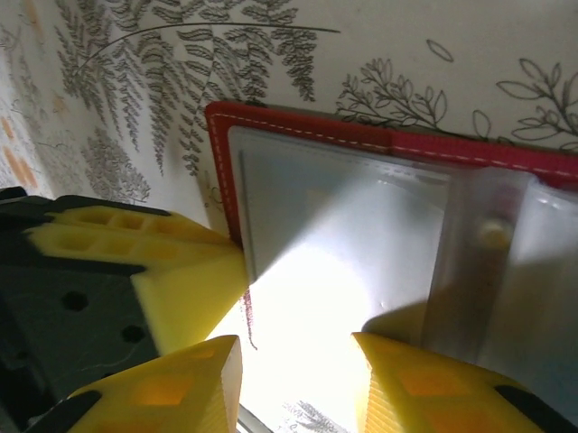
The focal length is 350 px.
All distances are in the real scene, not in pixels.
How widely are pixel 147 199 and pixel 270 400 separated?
11.4 centimetres

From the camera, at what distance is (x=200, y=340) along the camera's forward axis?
11.0 centimetres

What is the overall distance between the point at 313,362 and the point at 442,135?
89mm

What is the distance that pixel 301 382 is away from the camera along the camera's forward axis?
0.457 ft

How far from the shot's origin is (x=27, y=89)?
215mm

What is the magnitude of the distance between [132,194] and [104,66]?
61mm

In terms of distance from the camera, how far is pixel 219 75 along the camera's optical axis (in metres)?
0.10

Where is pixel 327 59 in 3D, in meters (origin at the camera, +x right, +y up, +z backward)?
(0.008, 0.034, -0.076)

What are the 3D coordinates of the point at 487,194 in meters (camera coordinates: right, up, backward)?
(0.035, 0.004, -0.063)

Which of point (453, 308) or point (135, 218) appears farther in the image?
point (135, 218)

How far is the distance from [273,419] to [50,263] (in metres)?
0.14

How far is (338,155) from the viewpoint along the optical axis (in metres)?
0.08

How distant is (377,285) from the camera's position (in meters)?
0.09

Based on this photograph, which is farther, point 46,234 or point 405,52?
point 46,234

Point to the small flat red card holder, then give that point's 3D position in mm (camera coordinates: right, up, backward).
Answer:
(299, 128), at (2, 21, -85)

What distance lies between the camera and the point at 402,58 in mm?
66

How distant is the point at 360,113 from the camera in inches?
3.00

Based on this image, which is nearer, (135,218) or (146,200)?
(135,218)
